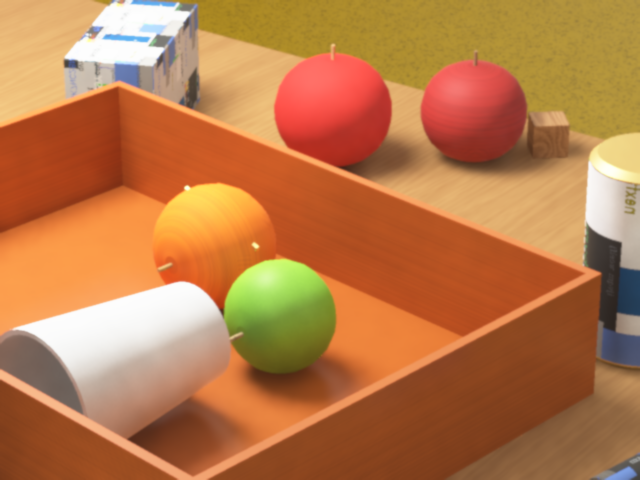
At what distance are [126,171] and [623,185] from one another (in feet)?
1.29

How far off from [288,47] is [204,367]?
2.93 metres

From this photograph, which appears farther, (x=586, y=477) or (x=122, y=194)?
(x=122, y=194)

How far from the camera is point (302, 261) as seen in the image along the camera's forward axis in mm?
1330

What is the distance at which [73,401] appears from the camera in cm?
115.0

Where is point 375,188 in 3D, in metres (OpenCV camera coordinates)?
(0.033, -0.030, 1.262)

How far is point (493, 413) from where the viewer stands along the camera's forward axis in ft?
3.70

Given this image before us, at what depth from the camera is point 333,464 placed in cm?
104.2

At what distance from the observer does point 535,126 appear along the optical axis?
1.48m

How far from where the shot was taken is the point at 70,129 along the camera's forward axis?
1.39 meters

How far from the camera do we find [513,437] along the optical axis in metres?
1.15

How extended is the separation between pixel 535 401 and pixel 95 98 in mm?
399

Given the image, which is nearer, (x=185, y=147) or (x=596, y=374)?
(x=596, y=374)

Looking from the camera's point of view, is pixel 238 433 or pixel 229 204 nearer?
pixel 238 433

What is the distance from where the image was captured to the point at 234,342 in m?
1.19

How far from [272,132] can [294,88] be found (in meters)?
0.09

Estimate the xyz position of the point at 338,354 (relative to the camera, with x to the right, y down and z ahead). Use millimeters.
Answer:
(11, 66, 1229)
